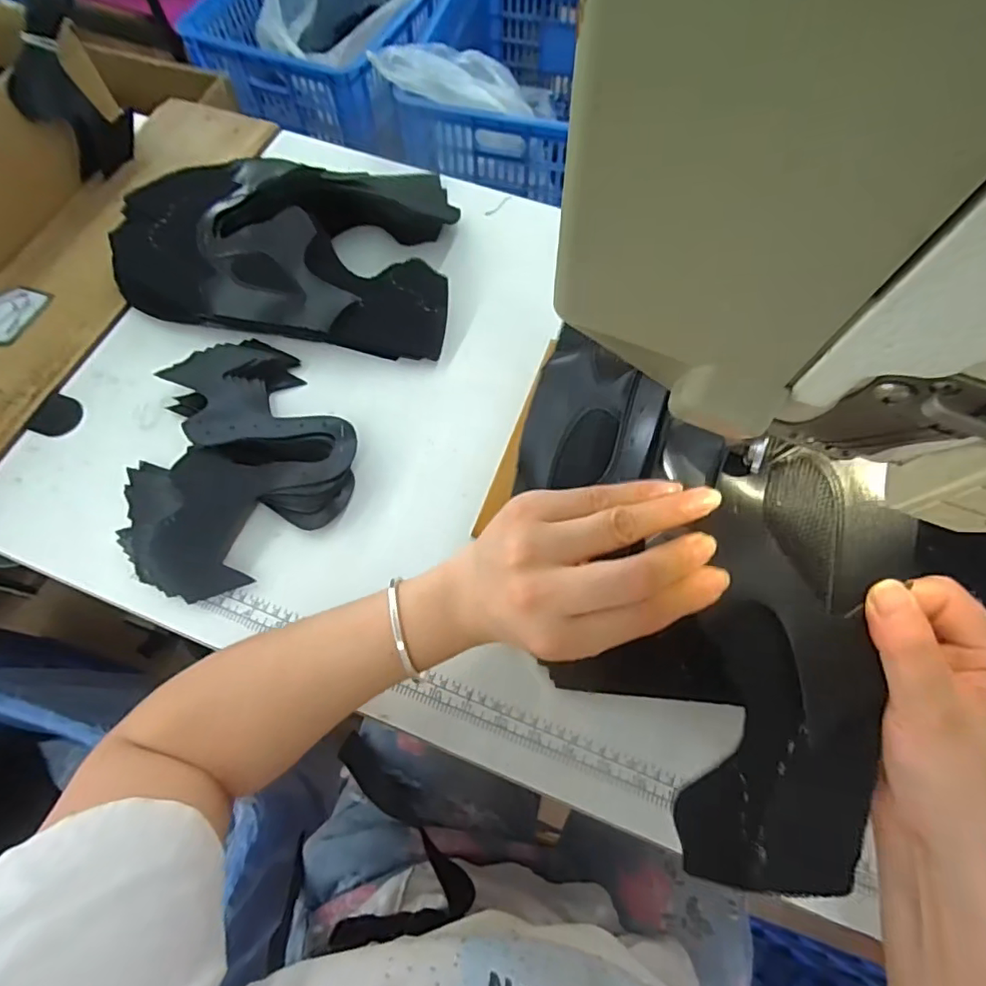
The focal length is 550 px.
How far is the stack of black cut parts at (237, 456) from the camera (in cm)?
45.9
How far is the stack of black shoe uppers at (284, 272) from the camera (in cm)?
52.2
